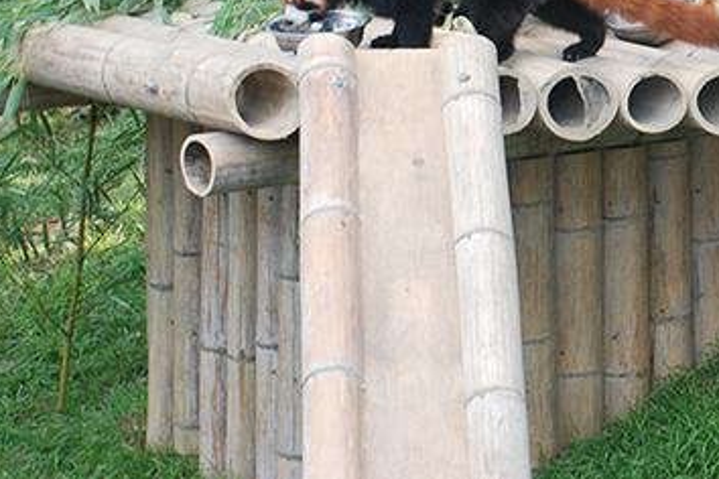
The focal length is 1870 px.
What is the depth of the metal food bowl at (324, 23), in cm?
440.2
